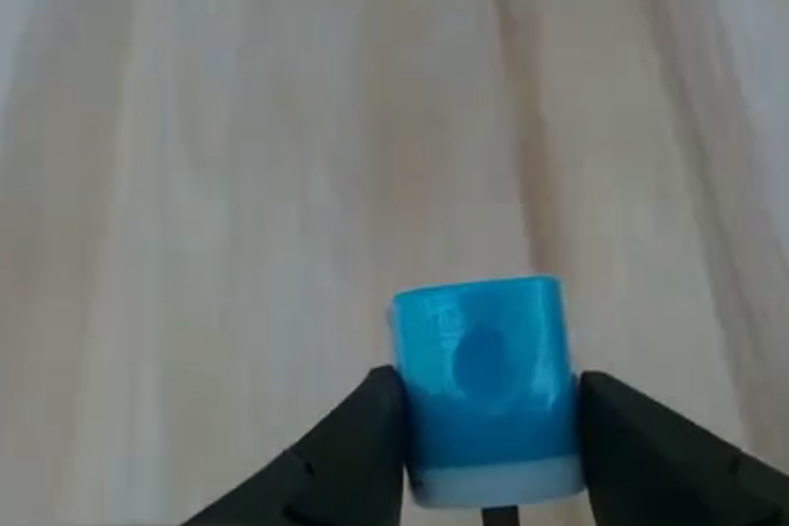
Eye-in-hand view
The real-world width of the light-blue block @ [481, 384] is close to 24 mm.
